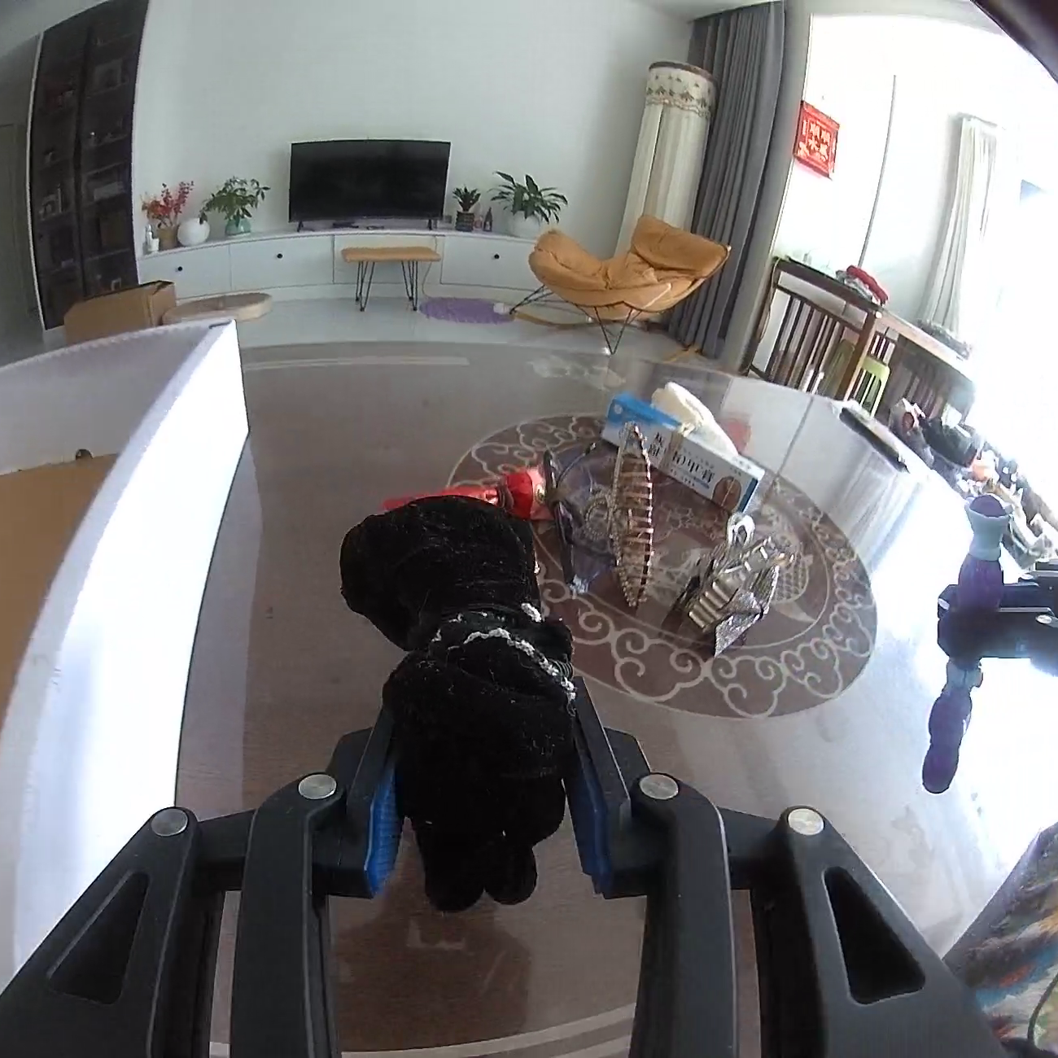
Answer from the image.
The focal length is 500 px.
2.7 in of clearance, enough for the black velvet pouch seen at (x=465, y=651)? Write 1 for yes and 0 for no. 1
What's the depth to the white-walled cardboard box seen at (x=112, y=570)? The white-walled cardboard box seen at (x=112, y=570) is at a depth of 14.1 cm.
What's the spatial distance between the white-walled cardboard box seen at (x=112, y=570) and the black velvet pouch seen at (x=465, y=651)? The 3D distance between the white-walled cardboard box seen at (x=112, y=570) and the black velvet pouch seen at (x=465, y=651) comes to 13.4 cm.
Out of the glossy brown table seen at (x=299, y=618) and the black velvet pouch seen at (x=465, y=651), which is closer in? Of the glossy brown table seen at (x=299, y=618) and the black velvet pouch seen at (x=465, y=651), the one in front from the camera's view is the black velvet pouch.
